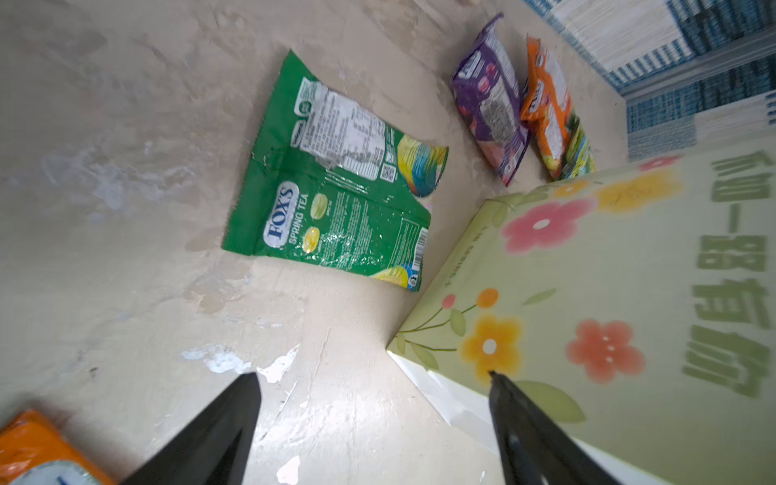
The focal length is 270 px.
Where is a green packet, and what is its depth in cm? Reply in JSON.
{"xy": [340, 182], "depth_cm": 20.3}
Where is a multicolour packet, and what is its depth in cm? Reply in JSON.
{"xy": [486, 89], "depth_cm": 28.4}
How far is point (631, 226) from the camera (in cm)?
17.3
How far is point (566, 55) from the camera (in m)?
0.481
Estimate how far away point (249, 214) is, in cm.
18.7
